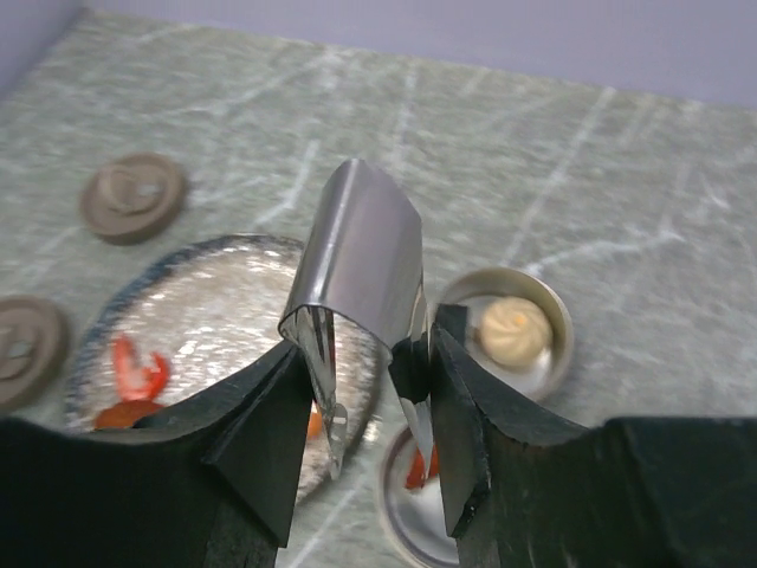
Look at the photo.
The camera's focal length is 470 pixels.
Operator: From the viewpoint of the camera, is the pale round ball to the right or left of the speckled round plate located at (206, 307)?
Robot: right
Operator: Does a forward move of 10in take the gripper's fingertips past the pale round ball?
Robot: yes
